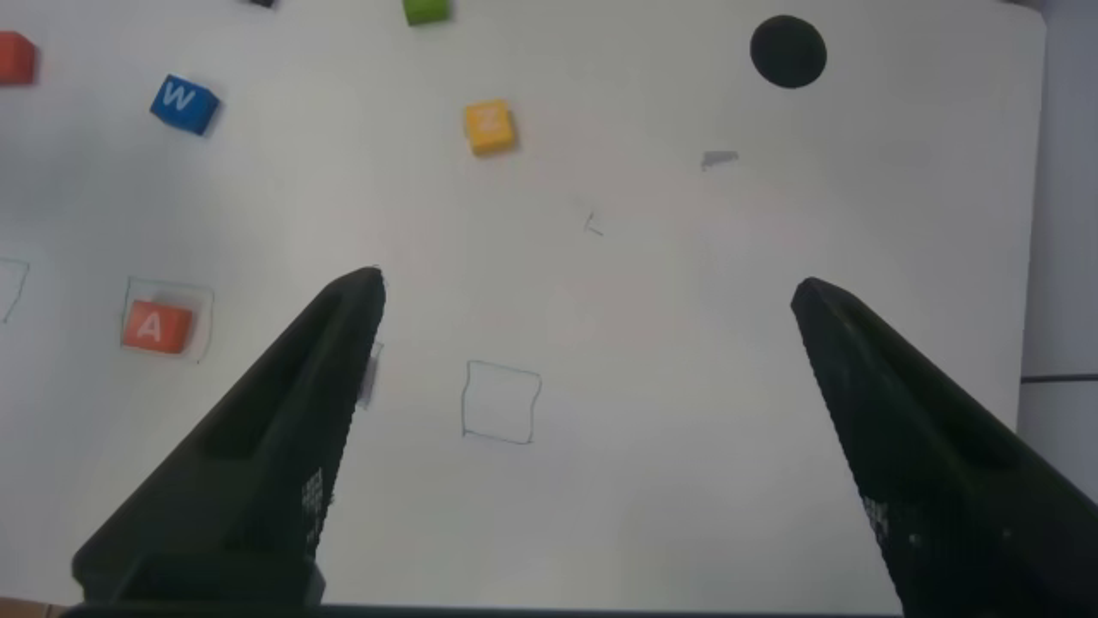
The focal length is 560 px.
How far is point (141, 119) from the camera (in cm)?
38.3
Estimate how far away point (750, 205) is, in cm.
40.0
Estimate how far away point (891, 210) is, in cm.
40.6
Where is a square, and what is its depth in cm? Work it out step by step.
Position in the image: (501, 392)
Endpoints: (461, 396), (533, 408)
Size in pixels = sqrt((533 - 461)**2 + (408 - 396)**2) = 73 px
True size ~ 4.8 cm
Depth = focal length * true size / size in pixels = 560 * 4.8 / 73 = 36.8 cm
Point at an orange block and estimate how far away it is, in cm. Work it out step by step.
Position in the image: (158, 325)
Endpoints: (152, 351), (162, 304)
Size in pixels = sqrt((162 - 152)**2 + (351 - 304)**2) = 48 px
True size ~ 3.0 cm
Depth = focal length * true size / size in pixels = 560 * 3.0 / 48 = 35.0 cm
